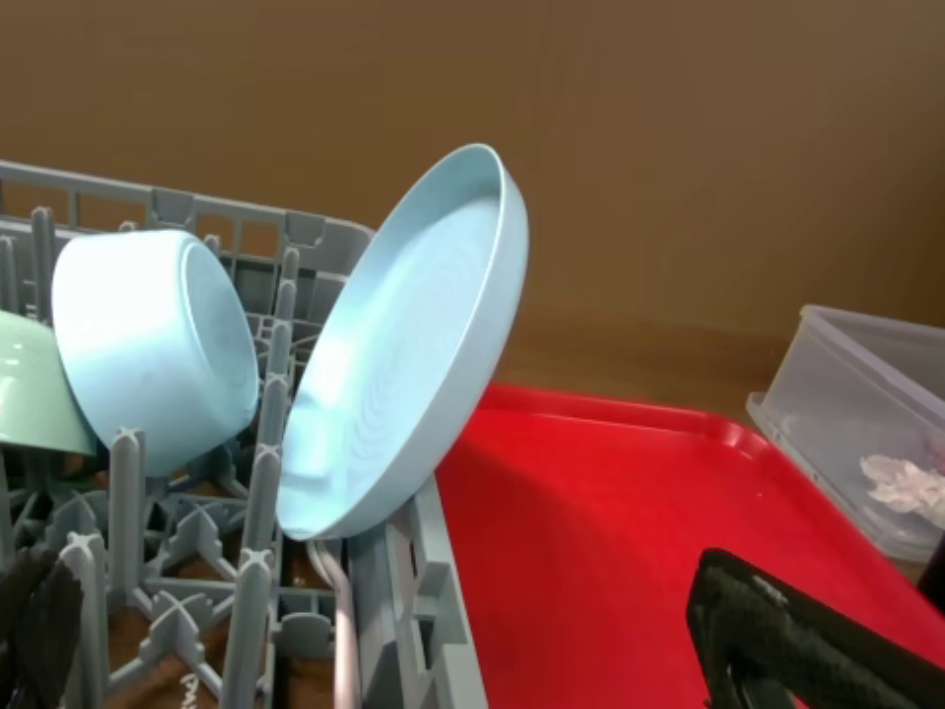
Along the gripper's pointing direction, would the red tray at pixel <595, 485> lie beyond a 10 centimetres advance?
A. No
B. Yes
B.

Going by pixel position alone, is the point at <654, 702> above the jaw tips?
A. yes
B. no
B.

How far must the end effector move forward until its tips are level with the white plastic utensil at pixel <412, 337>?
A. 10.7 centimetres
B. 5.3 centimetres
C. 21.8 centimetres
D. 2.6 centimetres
C.

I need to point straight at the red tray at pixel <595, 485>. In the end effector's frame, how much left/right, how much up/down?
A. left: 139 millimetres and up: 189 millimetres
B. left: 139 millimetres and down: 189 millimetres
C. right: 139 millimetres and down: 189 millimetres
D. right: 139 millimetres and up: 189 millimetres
C.

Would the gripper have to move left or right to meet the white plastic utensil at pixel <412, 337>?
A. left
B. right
B.

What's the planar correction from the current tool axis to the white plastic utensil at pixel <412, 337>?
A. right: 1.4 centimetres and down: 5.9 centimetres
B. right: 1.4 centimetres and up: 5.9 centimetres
A.

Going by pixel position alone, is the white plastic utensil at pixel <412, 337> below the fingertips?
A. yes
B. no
B.

